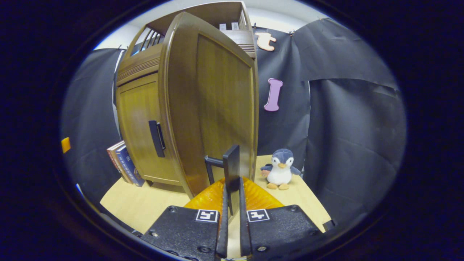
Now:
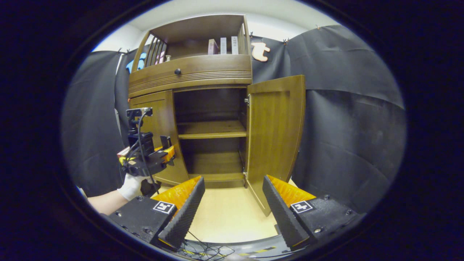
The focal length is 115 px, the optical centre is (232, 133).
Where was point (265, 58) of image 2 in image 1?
[271, 47]
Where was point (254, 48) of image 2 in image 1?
[258, 38]
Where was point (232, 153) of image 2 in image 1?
hidden
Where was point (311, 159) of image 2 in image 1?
[327, 159]
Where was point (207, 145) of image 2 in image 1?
hidden
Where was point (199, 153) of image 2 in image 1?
hidden
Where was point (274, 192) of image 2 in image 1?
on the gripper
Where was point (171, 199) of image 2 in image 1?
on the gripper
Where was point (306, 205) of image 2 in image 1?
on the gripper
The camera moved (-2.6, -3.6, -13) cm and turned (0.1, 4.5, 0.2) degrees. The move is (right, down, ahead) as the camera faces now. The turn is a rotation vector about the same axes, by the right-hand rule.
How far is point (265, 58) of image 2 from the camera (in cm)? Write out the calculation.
In image 1: (271, 47)
Lens distortion: too large to triangulate
Depth by eye ≈ 84.2 cm
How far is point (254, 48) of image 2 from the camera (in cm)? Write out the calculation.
In image 1: (258, 38)
Lens distortion: too large to triangulate
Depth by eye ≈ 79.5 cm
